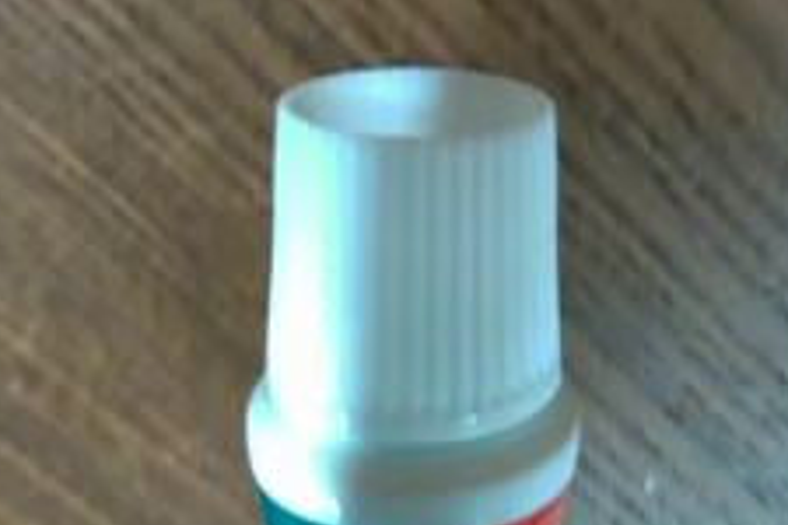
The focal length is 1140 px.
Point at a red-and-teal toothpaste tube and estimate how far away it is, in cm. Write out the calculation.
Position in the image: (408, 407)
Endpoints: (264, 491), (565, 491)
Span in pixels = 565 - 264 = 301 px
True span ~ 1.8 cm
Distance = focal length * true span / span in pixels = 1140 * 1.8 / 301 = 6.8 cm
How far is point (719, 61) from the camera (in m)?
0.077
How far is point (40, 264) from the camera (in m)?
0.086
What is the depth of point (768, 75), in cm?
7.8
